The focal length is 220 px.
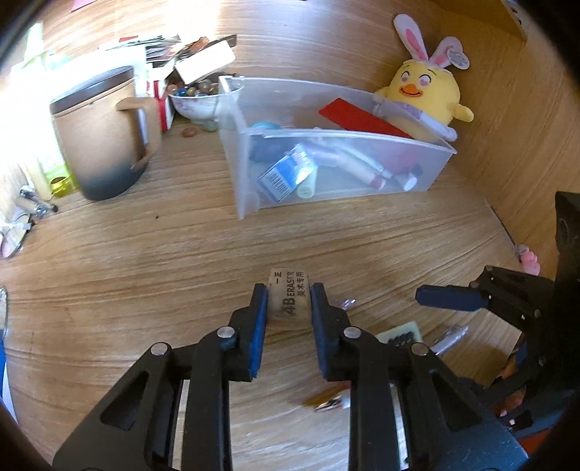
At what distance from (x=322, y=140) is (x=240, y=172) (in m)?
0.060

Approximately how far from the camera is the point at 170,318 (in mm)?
118

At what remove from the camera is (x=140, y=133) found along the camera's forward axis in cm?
15.1

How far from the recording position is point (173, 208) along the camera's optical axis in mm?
172

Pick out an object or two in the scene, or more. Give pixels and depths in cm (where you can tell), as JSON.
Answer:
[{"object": "clear plastic bin", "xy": [344, 134]}, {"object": "yellow plush chick", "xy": [424, 98], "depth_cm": 27.7}, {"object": "brown mug", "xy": [105, 130]}, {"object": "tan eraser", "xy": [290, 306], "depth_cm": 11.0}]

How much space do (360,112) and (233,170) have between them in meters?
0.181

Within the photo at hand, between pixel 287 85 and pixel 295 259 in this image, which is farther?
pixel 287 85

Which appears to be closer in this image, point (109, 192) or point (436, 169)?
point (109, 192)

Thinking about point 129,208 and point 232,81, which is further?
point 232,81

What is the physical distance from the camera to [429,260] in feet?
0.603

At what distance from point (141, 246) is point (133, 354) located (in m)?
0.082

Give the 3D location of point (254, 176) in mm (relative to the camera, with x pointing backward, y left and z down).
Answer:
(-150, 25, -40)

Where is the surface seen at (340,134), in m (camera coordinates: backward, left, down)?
(-0.142, -0.035, -0.069)

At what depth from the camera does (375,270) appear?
167 millimetres

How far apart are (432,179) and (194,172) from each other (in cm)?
28.3

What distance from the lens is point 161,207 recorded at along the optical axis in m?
0.170

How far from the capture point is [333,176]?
18.2 cm

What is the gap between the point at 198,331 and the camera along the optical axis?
0.385ft
